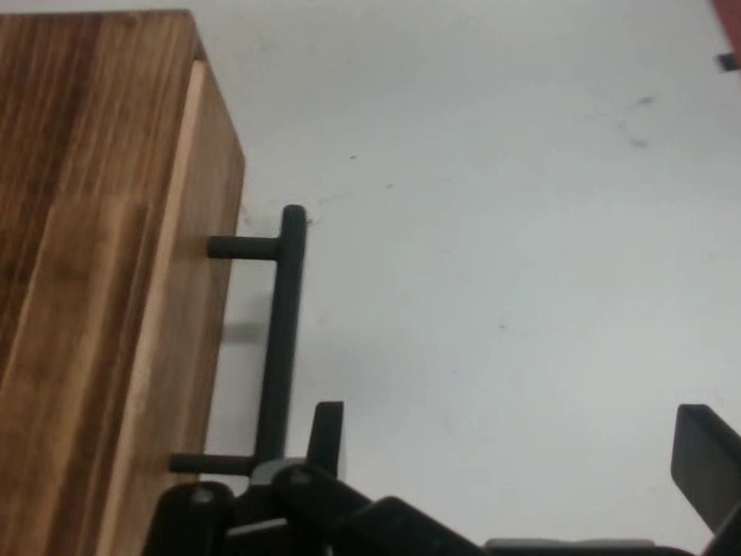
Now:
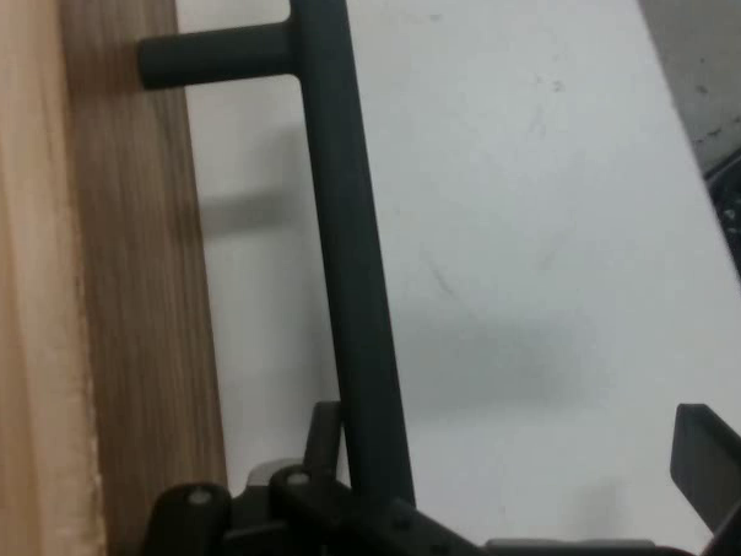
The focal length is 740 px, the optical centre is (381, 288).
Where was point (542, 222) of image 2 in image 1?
out of view
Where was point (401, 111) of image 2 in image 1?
[698, 292]
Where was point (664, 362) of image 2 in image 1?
out of view
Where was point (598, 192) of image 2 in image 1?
out of view
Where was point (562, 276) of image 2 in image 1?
out of view
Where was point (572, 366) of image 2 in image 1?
out of view
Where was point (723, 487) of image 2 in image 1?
on the gripper
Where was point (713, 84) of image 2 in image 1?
out of view
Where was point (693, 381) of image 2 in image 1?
out of view
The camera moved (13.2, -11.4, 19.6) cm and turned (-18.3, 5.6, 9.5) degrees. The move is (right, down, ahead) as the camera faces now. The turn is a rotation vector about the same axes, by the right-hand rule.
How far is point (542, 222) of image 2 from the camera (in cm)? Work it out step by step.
In image 1: out of view, so can't triangulate
Estimated depth ≈ 25.9 cm
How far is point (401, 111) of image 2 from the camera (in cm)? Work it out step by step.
In image 1: (698, 292)
Lens distortion: small
Without the rotation = (698, 292) rotated by (18.3, -5.6, -9.5) degrees = (608, 4)
Parallax in x = 608 − 401 = 207 px
Pixels from centre = 608 − 381 = 227 px
Depth = (focal length × move right − pixels from centre × move ahead) / parallax = (740 × 13.2 − 227 × 19.6) / 207 = (9768 − 4449.2) / 207 = 5318.8 / 207 = 25.7 cm
